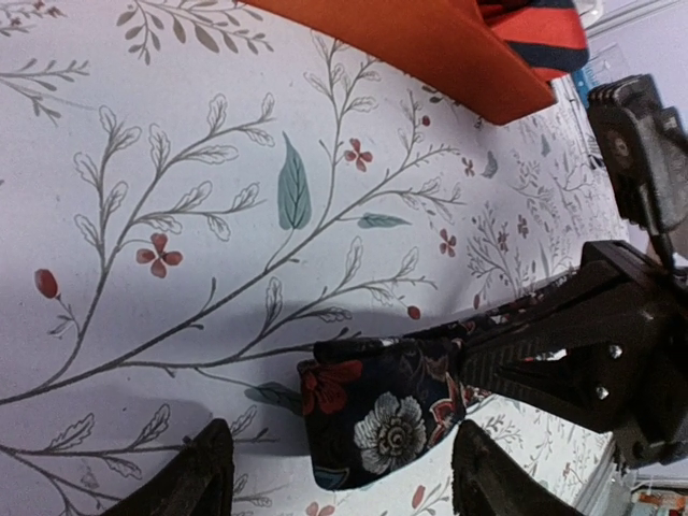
Prompt: Depth estimate for pixel (271, 323), please. A rough figure will do.
Response: 11cm

Prompt: Depth estimate for pixel (473, 360), please. A rough figure will do.
Response: 13cm

Prompt: Depth estimate for pixel (41, 420), please. A rough figure will do.
Response: 7cm

Prompt: Depth estimate for pixel (503, 74), please. A rough figure will do.
Response: 17cm

